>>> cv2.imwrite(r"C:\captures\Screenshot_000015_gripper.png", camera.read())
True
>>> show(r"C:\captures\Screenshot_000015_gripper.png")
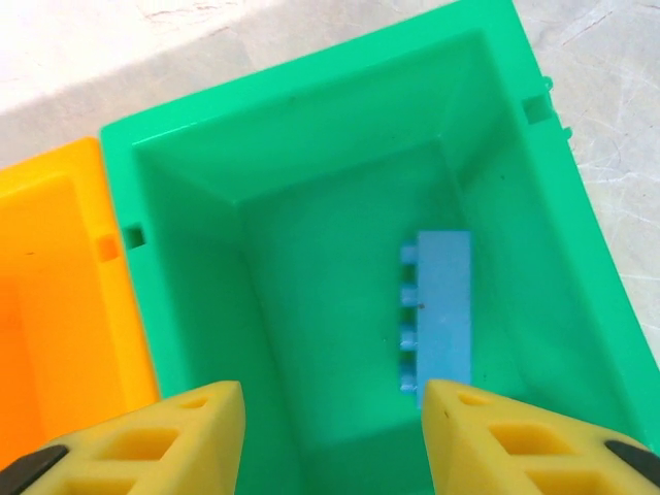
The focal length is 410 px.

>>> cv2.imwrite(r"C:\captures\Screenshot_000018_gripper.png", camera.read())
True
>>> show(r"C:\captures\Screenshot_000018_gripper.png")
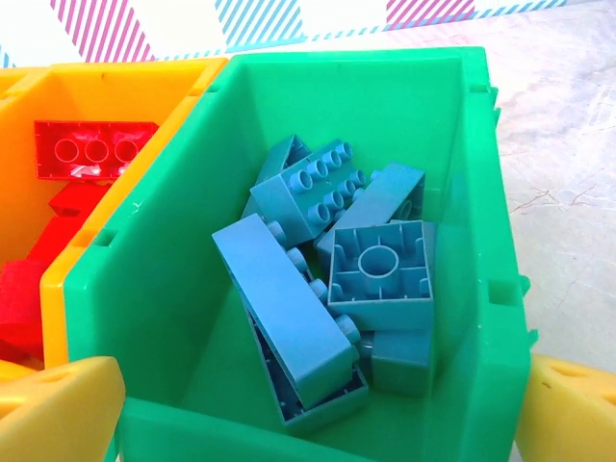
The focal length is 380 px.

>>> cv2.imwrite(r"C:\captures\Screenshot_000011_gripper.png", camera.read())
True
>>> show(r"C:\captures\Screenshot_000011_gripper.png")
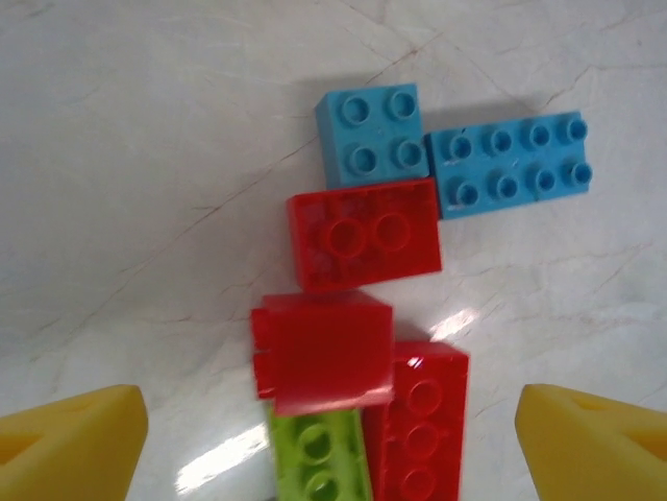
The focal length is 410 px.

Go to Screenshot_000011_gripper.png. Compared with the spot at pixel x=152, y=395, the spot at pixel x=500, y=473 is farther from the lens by 36 mm.
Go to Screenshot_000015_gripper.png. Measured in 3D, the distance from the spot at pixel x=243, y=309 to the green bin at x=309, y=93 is 89 mm.
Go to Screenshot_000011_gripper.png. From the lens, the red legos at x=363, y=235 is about 133 mm away.
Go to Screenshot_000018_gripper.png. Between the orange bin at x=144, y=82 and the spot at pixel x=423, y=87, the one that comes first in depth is the spot at pixel x=423, y=87.
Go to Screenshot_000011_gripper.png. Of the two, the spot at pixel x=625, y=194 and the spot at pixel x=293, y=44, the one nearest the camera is the spot at pixel x=293, y=44.
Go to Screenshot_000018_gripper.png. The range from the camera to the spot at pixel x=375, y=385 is 137 mm.
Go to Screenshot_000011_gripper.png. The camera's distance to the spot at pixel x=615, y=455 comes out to 63 mm.
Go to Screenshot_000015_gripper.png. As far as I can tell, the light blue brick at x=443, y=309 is 141 mm from the camera.
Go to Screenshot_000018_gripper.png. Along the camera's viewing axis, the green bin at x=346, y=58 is 180 mm out.
